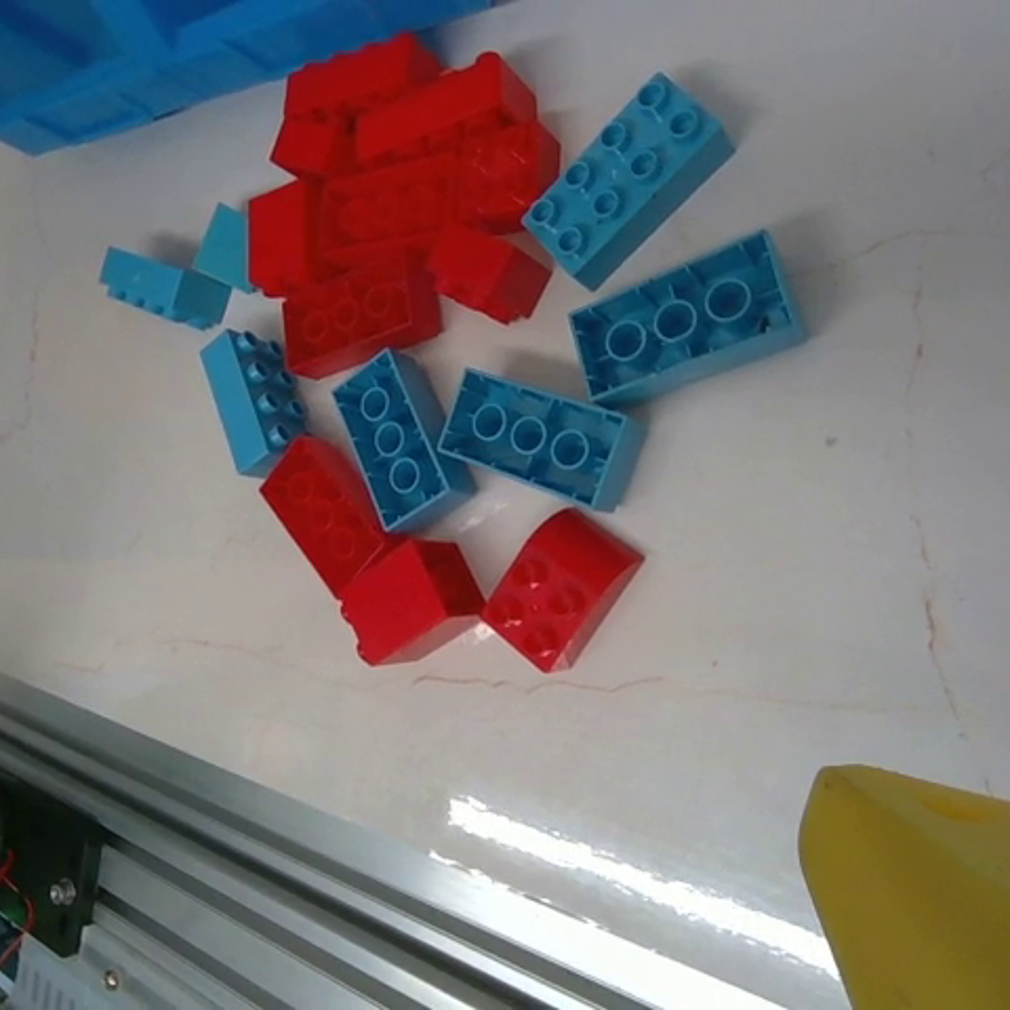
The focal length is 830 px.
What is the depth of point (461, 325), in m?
0.32
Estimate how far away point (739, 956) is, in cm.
24.8
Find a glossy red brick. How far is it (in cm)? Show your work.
Position in the image: (571, 569)
Opposite edges: (518, 649), (599, 529)
Apparent size = √((599 − 518)² + (649 − 529)²) = 145 px
Actual size ≈ 4.8 cm
Depth = focal length × actual size / apparent size = 830 × 4.8 / 145 = 27.5 cm
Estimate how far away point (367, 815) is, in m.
0.33
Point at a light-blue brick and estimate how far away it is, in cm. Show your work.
Position in the image: (253, 390)
Opposite edges: (217, 412), (295, 386)
Apparent size = √((295 − 217)² + (412 − 386)²) = 82 px
Actual size ≈ 3.6 cm
Depth = focal length × actual size / apparent size = 830 × 3.6 / 82 = 36.4 cm
